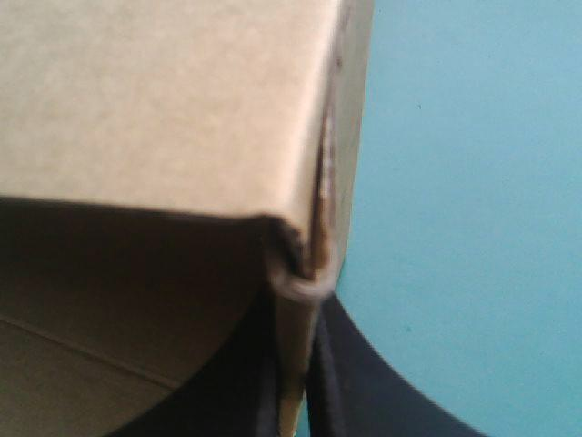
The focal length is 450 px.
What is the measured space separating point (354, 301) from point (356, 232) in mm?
42

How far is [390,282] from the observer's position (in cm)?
24.2

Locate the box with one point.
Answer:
[164, 109]

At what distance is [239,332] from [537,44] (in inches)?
14.71

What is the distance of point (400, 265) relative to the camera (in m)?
0.248

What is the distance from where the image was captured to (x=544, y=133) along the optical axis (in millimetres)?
307

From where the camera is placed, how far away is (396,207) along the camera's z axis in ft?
0.888

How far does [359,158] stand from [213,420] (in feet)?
0.799

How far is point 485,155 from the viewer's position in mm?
295

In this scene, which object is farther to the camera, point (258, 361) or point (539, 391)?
point (539, 391)

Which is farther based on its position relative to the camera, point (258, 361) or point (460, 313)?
point (460, 313)

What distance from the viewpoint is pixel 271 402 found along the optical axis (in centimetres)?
7.1

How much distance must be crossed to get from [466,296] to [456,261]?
2.0 centimetres

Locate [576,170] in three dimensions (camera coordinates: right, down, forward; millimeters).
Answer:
(182, -17, 288)

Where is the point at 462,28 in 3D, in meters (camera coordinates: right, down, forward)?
(0.142, -0.138, 0.372)

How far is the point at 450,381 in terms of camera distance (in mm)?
212

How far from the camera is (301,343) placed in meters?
0.097
